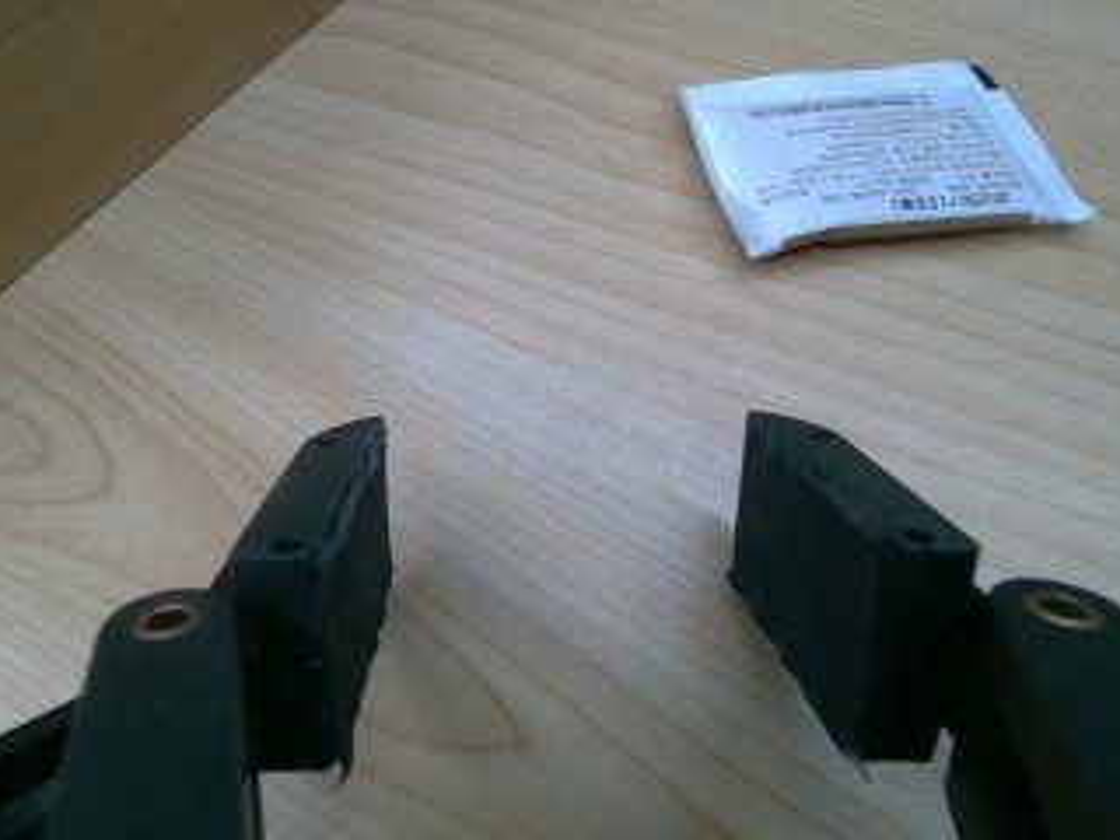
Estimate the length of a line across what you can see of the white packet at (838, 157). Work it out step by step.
Real size ≈ 6.4 cm
Endpoints: (710, 172), (1037, 136)
Apparent size = sqrt((1037 - 710)^2 + (172 - 136)^2) = 329 px
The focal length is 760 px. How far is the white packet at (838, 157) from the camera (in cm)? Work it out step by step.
Depth = focal length * real size / apparent size = 760 * 6.4 / 329 = 14.8 cm
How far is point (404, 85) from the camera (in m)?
0.169
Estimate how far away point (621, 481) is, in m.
0.116
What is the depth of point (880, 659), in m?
0.067
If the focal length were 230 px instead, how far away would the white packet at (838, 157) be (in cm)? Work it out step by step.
Depth = focal length * real size / apparent size = 230 * 6.4 / 329 = 4.5 cm
